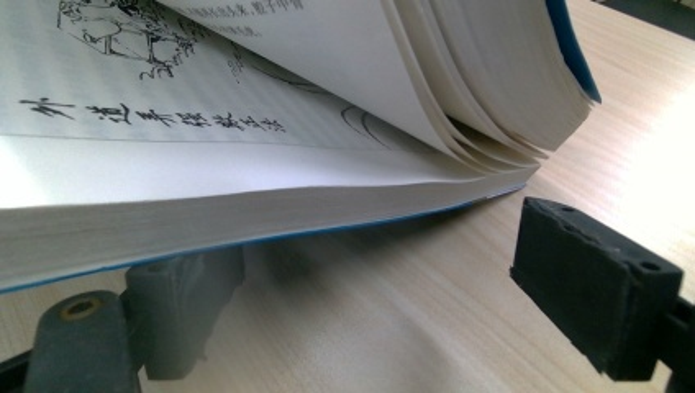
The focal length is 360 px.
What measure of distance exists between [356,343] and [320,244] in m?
0.045

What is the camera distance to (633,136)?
0.747ft

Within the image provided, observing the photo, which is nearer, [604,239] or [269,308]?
[604,239]

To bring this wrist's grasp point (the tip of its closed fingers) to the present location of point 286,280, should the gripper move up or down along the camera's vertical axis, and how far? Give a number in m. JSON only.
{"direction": "down", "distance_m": 0.028}

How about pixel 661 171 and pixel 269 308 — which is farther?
pixel 661 171

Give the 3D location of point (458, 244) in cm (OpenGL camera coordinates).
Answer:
(5.2, -2.3, -16.5)

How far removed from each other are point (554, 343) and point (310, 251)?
105 millimetres

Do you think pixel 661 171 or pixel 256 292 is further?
pixel 661 171

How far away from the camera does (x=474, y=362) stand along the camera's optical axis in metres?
0.133

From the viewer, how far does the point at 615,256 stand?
68 millimetres

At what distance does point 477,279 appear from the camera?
15.5 cm

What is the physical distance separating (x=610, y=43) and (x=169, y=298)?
15.27 inches

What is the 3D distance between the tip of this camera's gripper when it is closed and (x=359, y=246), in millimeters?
50

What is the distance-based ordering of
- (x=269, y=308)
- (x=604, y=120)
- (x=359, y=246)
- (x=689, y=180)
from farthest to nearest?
(x=604, y=120) → (x=689, y=180) → (x=359, y=246) → (x=269, y=308)

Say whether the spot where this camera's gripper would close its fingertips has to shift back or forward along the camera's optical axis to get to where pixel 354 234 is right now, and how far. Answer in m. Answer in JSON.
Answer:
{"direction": "forward", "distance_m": 0.051}

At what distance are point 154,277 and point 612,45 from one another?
387mm

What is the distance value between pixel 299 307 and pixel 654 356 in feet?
0.352

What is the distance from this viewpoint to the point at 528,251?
0.092m

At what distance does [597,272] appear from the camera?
0.071 metres

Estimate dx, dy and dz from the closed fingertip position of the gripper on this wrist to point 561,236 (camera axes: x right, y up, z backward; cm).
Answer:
(4.0, -0.3, 3.1)

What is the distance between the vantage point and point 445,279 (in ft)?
0.505

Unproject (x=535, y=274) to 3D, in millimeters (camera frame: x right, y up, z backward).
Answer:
(48, -20, -90)

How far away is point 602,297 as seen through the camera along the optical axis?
2.75 inches

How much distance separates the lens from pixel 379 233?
16.6 centimetres

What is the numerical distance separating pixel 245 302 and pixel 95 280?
0.054 meters

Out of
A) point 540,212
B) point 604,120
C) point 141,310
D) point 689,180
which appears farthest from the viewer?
point 604,120

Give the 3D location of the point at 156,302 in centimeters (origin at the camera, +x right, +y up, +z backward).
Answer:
(-3.2, -1.8, -5.9)
